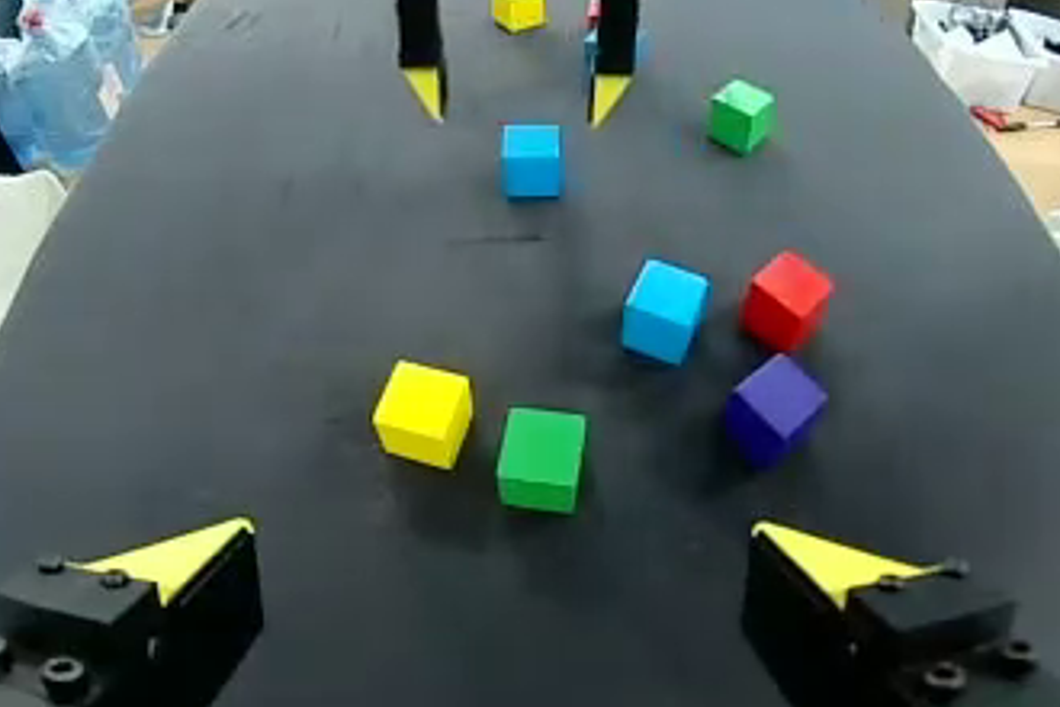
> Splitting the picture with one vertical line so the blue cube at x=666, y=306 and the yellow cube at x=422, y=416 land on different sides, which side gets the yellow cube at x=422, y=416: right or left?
left
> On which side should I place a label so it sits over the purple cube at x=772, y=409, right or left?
right
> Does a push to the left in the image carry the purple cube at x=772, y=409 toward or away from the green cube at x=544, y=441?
toward
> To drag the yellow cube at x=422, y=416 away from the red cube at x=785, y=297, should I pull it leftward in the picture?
yes
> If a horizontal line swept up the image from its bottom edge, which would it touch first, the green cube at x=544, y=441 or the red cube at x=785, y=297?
the green cube
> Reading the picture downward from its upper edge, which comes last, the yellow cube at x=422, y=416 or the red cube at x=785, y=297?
the yellow cube
